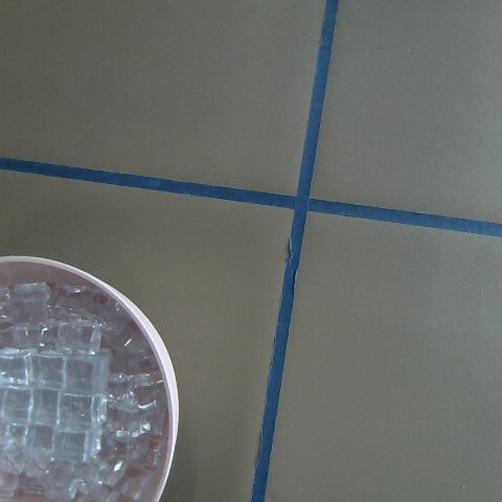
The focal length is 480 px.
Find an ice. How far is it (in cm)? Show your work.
Position in the image: (13, 363)
Edges: (12, 348), (12, 386)
Apparent span = 386 - 348 = 38 px
Real span ≈ 2.5 cm
Depth = focal length * real span / apparent span = 480 * 2.5 / 38 = 31.6 cm
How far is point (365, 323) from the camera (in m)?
0.376
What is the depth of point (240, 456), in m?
0.377
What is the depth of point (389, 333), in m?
0.375
